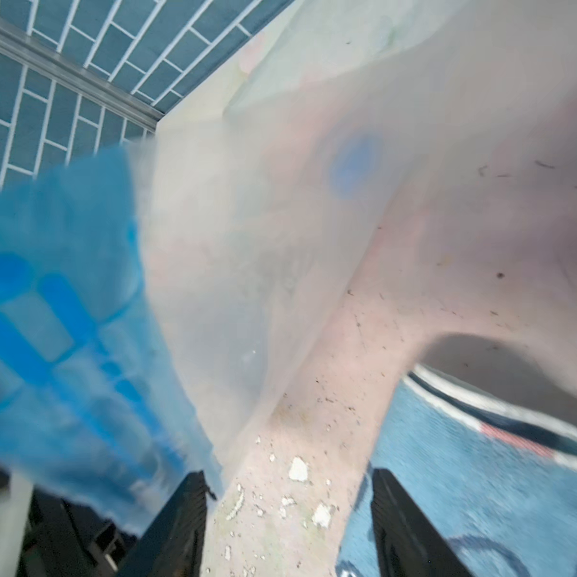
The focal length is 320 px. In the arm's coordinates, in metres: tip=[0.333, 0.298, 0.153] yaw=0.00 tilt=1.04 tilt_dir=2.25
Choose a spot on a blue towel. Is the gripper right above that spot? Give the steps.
Blue towel: at (540, 501)
Spot straight below the gripper: (433, 448)
Gap right in the image ≈ 0.039 m
Gap up in the image ≈ -0.017 m
Image right, in the arm's axes = (cos(yaw), sin(yaw)) = (cos(0.00), sin(0.00)) = (1.000, 0.000)
Image up, in the arm's axes = (-sin(yaw), cos(yaw)) = (0.000, 1.000)
Move = gap right · image right + gap up · image up = 0.039 · (1.000, 0.000) + (-0.017) · (0.000, 1.000) = (0.039, -0.017) m
Goal = tip + move = (0.333, 0.298) + (0.039, -0.017) = (0.372, 0.281) m
Length of the move = √(0.039² + (-0.017)²) = 0.043 m
Lined up (within 0.02 m)? 0.043 ≥ 0.02, so no
